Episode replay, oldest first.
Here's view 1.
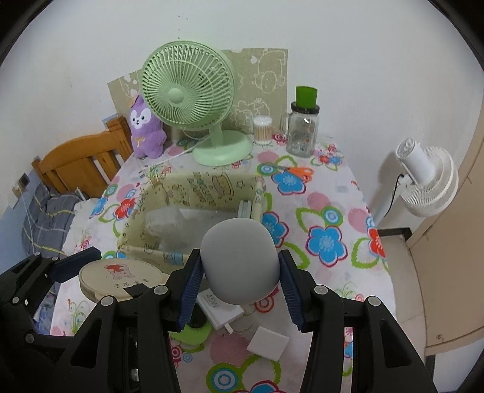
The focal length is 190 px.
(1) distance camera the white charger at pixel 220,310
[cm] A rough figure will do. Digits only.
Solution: 22
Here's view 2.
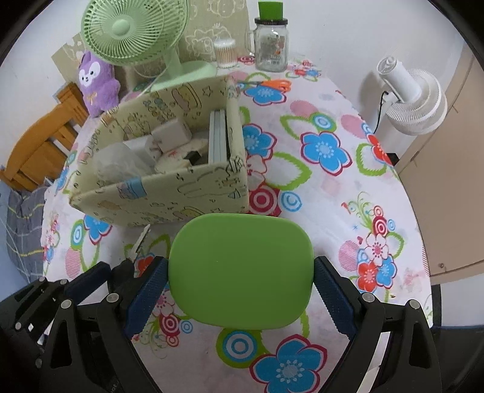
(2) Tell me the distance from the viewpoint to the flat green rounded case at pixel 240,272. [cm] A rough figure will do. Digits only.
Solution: 11
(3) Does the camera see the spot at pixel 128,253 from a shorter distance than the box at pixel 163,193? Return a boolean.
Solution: False
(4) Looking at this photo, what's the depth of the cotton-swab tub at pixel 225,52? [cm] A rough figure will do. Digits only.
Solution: 34
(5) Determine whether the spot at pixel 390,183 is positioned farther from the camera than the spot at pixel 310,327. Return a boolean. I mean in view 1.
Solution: True
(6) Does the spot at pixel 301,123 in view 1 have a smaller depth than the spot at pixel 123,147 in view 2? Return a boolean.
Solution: False
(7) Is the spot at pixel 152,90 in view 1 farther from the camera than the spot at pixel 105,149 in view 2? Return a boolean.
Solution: True
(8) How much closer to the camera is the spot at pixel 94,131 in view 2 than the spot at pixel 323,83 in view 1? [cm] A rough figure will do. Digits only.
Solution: 24
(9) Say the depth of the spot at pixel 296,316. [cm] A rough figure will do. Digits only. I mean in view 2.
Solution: 10
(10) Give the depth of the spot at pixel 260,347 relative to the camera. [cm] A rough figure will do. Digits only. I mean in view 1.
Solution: 19
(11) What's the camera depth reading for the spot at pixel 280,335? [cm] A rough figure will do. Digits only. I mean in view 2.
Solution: 16
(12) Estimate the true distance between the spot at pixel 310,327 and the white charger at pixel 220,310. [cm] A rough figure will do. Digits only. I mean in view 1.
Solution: 19
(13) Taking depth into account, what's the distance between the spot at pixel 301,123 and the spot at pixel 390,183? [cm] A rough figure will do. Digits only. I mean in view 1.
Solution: 64
